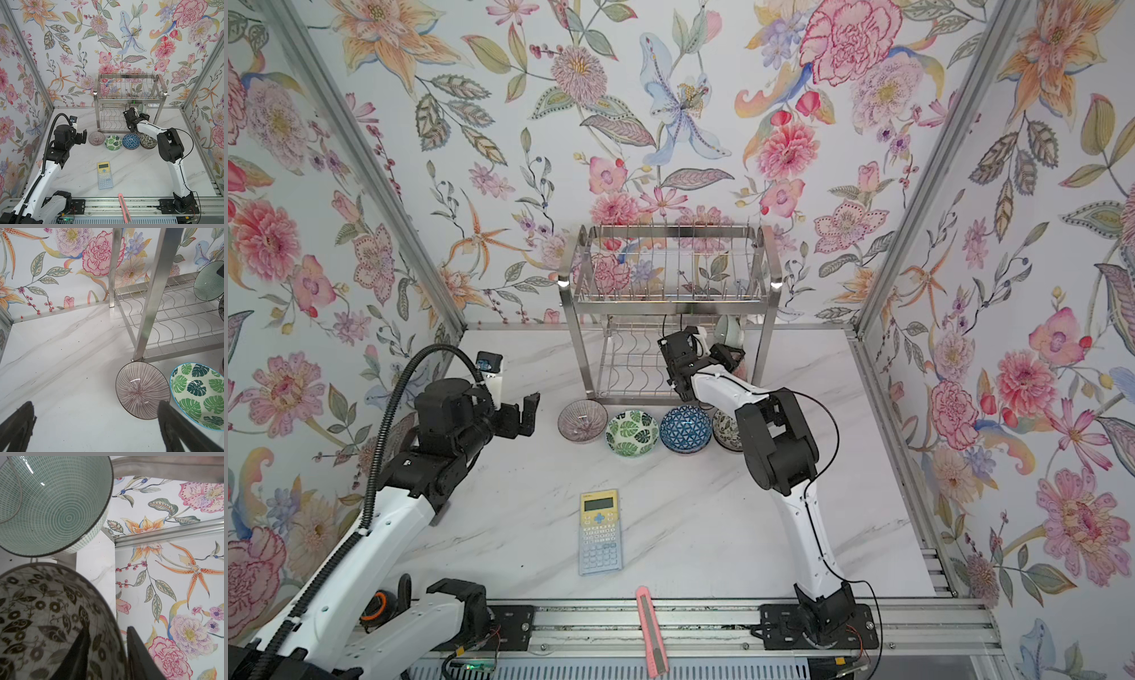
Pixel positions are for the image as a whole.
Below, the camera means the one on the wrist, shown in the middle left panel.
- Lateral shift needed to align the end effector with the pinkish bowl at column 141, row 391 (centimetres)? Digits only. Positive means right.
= 11.6
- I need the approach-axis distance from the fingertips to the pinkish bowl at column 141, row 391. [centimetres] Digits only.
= 15.8
